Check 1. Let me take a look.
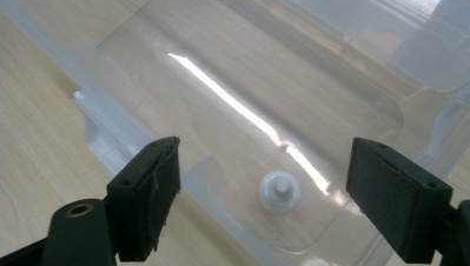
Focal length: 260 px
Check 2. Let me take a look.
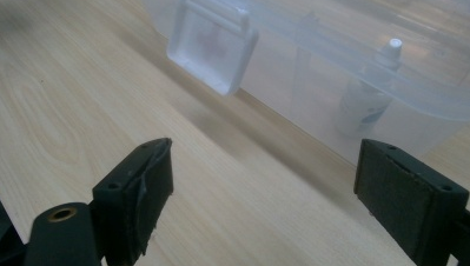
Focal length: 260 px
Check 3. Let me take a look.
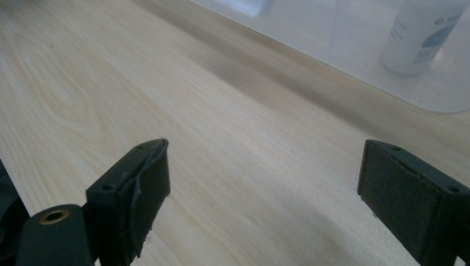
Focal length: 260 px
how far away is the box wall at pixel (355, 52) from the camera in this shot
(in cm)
The depth is 18.8 cm.
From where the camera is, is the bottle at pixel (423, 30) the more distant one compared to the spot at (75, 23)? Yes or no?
no
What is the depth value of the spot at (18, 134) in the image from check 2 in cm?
Close to 24.8 cm.
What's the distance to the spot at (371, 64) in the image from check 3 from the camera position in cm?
Its depth is about 18.0 cm.
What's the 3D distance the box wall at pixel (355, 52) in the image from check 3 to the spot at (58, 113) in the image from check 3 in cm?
I get 23.9 cm.
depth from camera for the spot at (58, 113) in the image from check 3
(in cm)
Somewhere near 21.1 cm.
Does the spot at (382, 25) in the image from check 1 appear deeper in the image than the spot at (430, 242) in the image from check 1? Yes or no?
yes
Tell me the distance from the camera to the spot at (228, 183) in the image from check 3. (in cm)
It's roughly 15.4 cm from the lens.
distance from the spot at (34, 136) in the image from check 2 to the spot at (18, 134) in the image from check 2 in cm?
approx 1.9 cm
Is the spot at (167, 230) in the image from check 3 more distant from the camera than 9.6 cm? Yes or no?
yes
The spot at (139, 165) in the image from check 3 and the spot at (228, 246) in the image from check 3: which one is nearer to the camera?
The spot at (139, 165) in the image from check 3 sits closer.
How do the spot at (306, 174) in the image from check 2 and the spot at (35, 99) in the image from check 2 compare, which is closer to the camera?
It looks like the spot at (306, 174) in the image from check 2 is nearer.
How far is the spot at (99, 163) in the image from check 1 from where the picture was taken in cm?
Around 25.3 cm.
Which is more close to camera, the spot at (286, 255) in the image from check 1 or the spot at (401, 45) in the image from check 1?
That's the spot at (286, 255) in the image from check 1.
